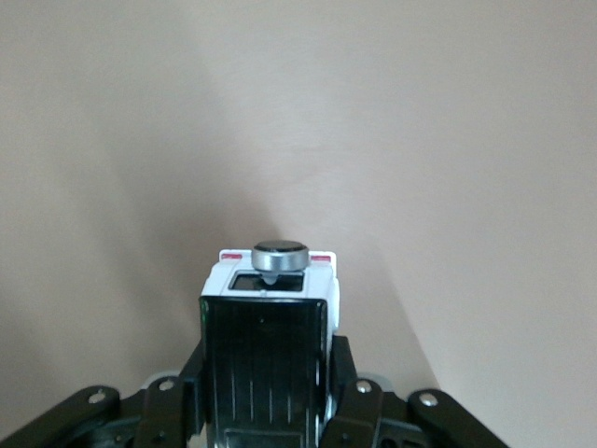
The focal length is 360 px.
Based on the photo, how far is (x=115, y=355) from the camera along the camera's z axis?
261 millimetres

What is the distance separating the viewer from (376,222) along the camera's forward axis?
0.884 ft

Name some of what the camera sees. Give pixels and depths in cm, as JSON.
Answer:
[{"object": "jeep", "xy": [269, 326], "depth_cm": 12.2}]

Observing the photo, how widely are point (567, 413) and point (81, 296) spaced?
1.320ft

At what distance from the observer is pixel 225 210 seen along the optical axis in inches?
10.12

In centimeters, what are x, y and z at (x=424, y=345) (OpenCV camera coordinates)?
(9.8, 9.6, 28.5)

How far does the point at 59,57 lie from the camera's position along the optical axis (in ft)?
0.77

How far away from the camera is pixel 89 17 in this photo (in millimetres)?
234

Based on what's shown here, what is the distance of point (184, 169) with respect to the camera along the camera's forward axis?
0.25m

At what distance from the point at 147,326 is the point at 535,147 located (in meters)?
0.32

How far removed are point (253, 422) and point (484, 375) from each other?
243 mm

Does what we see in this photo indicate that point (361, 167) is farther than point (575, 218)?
No

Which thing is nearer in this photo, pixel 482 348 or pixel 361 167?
pixel 361 167

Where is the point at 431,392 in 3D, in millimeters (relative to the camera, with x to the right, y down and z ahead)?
(39, 50, 108)

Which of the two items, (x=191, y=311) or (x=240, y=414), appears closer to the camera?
(x=240, y=414)

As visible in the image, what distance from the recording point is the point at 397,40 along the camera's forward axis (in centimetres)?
25.6

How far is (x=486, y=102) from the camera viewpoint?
0.27 metres

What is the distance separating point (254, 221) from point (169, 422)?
173mm
